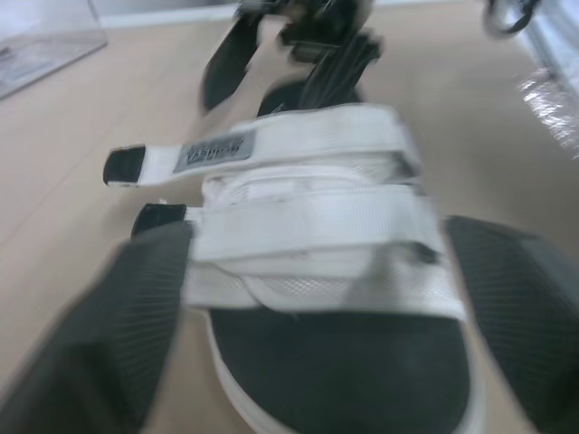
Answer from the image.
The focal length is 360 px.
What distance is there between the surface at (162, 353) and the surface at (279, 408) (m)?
0.05 metres
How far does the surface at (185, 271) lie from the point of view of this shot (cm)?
10 centimetres
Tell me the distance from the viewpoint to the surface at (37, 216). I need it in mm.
255 millimetres
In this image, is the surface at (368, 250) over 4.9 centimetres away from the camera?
yep
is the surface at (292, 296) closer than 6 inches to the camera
yep
